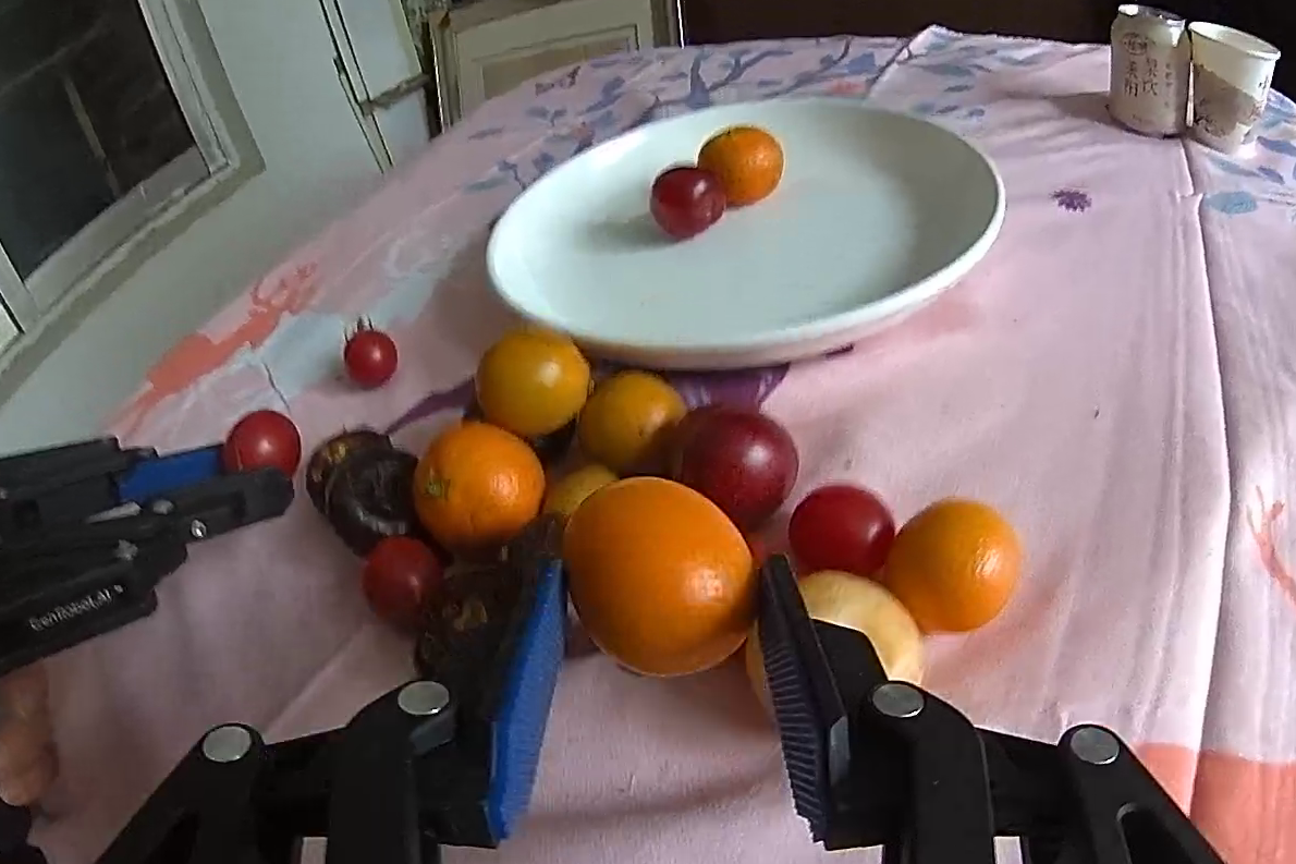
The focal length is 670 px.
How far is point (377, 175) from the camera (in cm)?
143.8
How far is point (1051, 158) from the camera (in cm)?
35.5
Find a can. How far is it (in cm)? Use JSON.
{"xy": [1151, 47], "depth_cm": 32.2}
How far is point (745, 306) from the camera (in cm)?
29.0
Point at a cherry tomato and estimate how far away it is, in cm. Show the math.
Position in the image: (686, 199)
Edge pixels: (656, 220), (716, 177)
Size in the image = √((716 − 656)² + (220 − 177)²) = 74 px
Actual size ≈ 3.8 cm
Distance from the camera = focal length × actual size / size in the image = 670 × 3.8 / 74 = 34.4 cm
